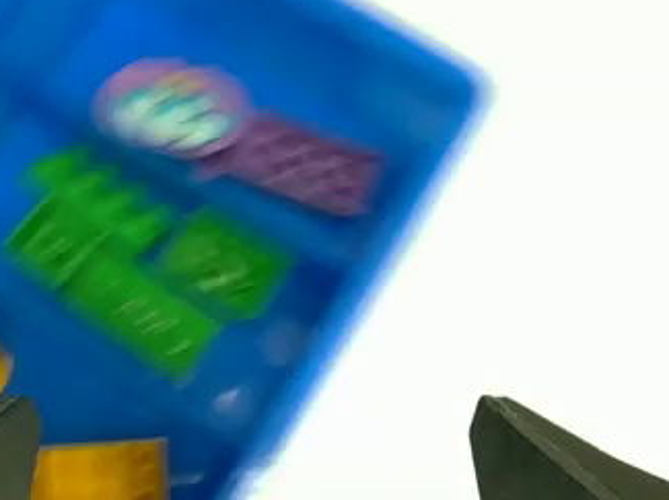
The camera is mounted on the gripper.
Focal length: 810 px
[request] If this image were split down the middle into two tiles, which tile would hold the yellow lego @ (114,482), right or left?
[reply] left
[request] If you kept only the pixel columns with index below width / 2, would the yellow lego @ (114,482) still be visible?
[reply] yes
